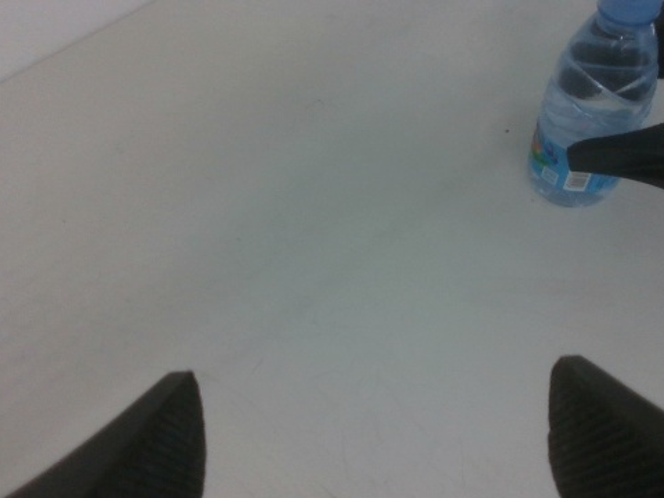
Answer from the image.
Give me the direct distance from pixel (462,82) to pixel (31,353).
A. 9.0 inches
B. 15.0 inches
B.
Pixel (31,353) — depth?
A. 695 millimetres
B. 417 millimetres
B.
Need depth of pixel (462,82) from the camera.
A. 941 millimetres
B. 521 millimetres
B.
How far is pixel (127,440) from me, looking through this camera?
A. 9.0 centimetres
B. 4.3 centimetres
A.
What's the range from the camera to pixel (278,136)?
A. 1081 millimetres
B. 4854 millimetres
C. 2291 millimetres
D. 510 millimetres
D.
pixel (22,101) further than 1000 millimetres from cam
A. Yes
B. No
B.
